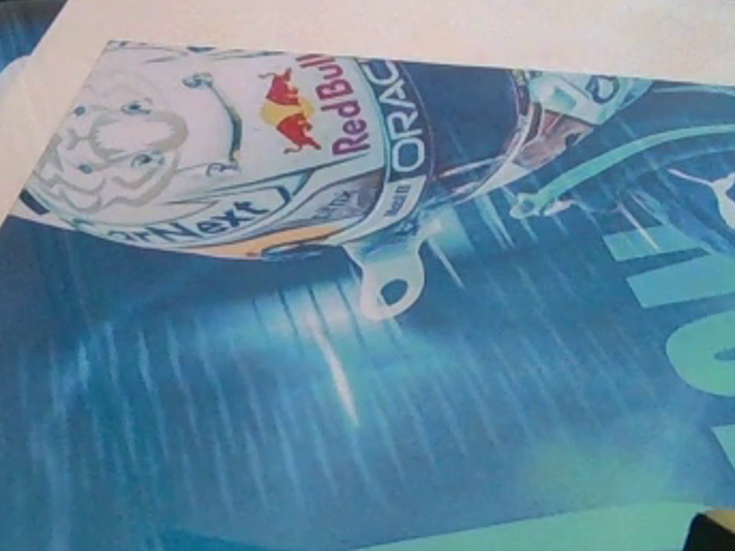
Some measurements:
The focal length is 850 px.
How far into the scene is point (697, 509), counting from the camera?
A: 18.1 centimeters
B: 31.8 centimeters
A
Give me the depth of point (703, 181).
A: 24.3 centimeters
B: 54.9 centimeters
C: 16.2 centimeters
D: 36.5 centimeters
A
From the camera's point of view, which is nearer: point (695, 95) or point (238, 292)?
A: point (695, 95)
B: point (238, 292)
B
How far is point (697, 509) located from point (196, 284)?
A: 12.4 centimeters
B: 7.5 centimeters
A
